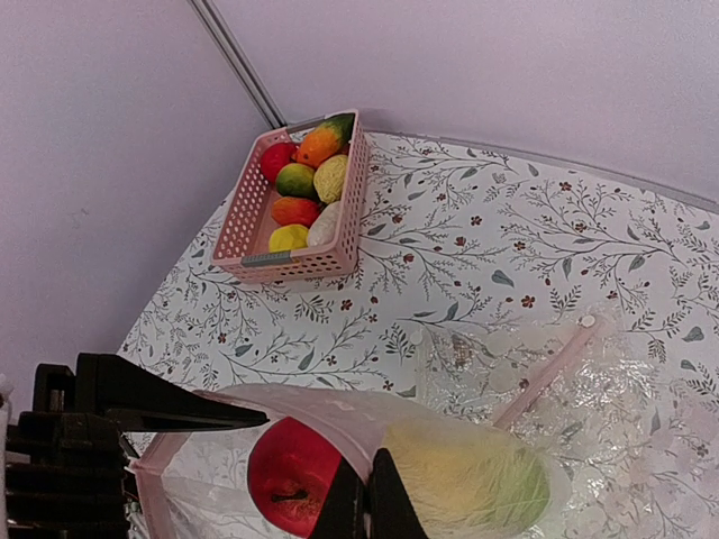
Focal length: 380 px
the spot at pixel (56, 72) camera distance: 17.2 inches
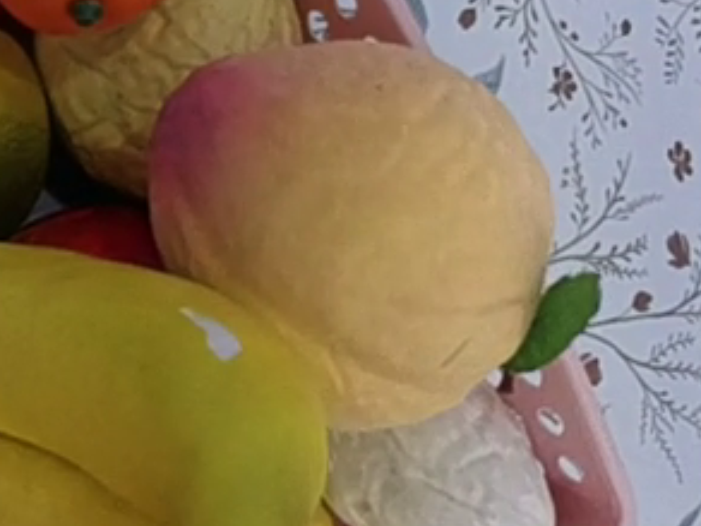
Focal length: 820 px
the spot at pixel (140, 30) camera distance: 6.8 inches
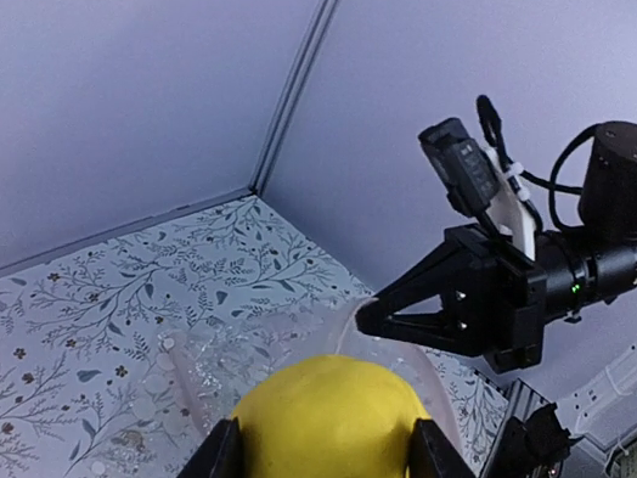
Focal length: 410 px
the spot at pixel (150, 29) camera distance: 19.8 inches
